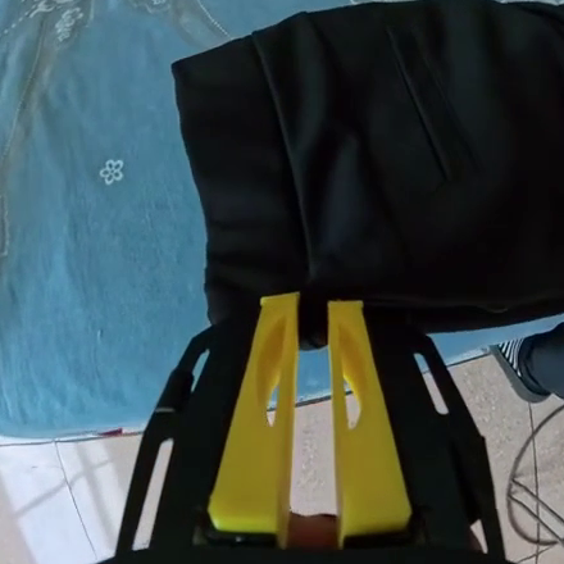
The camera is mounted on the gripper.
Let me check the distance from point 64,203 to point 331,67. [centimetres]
about 24.6 cm
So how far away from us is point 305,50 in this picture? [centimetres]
about 21.8 cm
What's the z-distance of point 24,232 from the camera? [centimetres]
about 28.8 cm
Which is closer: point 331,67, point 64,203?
point 331,67
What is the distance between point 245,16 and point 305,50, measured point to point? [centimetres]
about 14.0 cm
